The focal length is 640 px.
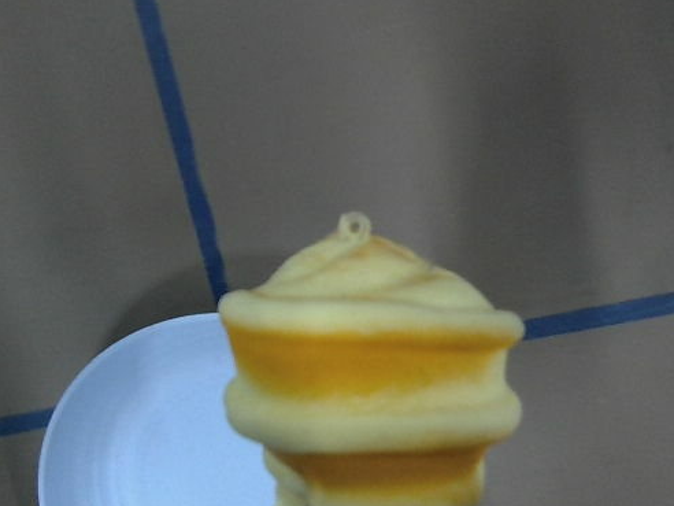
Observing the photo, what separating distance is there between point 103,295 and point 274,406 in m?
0.23

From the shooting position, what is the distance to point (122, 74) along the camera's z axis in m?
0.29

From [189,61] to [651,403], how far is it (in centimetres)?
26.3

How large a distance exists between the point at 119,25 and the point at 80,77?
3.0 centimetres

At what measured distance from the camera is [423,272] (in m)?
0.11

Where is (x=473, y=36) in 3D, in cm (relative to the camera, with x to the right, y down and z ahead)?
(5.8, -9.2, 27.4)

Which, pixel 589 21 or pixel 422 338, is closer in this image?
pixel 422 338

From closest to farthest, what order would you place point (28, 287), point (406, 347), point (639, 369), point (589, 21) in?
point (406, 347) → point (589, 21) → point (639, 369) → point (28, 287)

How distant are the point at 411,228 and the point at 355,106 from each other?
0.197 ft

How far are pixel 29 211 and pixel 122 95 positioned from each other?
74mm

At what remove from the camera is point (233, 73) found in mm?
287

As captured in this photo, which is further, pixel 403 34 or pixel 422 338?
pixel 403 34

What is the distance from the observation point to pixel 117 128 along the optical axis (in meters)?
0.30

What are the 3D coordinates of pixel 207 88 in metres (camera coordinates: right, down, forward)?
(-0.058, -0.074, 0.289)

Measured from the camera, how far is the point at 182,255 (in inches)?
11.97

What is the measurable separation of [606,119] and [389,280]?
208 mm

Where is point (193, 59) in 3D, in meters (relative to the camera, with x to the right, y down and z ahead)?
(-0.064, -0.087, 0.287)

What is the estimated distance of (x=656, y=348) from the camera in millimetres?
290

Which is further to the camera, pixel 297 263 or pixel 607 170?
pixel 607 170

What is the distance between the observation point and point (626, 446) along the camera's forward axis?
30.0 cm

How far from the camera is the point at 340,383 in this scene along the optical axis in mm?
98

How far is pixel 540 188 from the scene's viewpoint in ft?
0.93

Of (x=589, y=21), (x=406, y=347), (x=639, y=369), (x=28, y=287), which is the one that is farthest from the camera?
(x=28, y=287)
